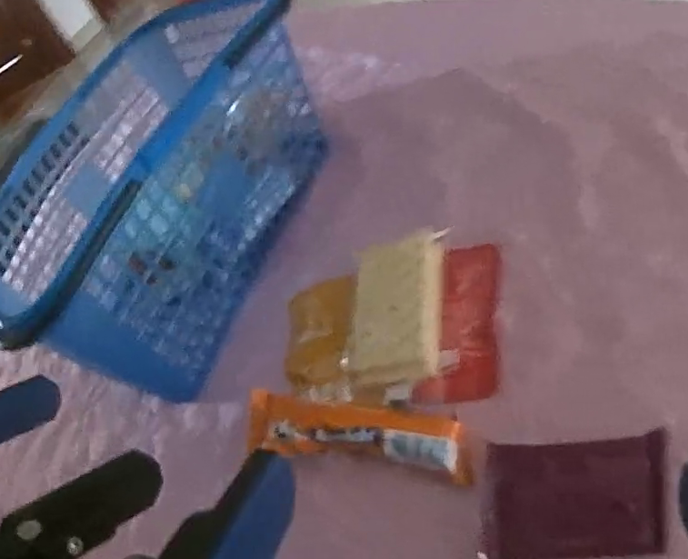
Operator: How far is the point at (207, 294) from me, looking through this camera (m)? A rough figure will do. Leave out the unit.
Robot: 0.32
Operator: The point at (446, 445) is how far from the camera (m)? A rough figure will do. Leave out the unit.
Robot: 0.23
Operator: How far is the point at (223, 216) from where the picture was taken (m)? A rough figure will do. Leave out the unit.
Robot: 0.31
